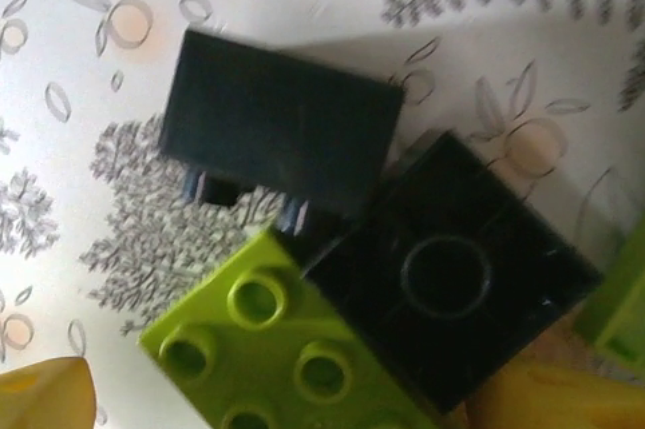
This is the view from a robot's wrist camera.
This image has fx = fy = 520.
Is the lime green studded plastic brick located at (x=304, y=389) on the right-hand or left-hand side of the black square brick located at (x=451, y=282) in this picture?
left
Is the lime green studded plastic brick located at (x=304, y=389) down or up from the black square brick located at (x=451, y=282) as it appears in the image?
down
